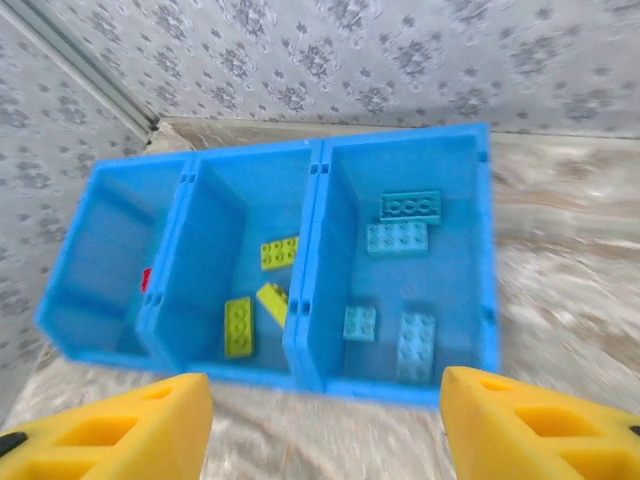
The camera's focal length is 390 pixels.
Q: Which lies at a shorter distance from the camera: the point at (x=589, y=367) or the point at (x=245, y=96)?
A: point at (x=589, y=367)
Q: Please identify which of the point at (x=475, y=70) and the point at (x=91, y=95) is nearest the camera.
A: point at (x=475, y=70)
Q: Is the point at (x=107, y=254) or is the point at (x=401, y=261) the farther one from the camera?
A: point at (x=107, y=254)
